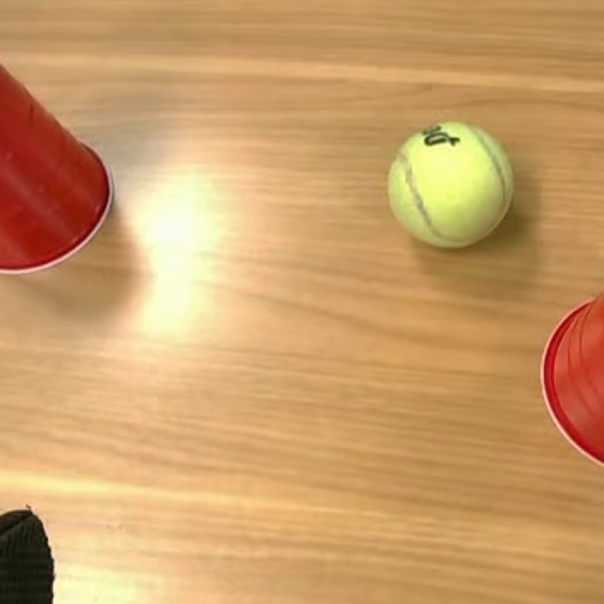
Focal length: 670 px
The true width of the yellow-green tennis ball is 62 mm.
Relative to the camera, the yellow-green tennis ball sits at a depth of 325 mm.
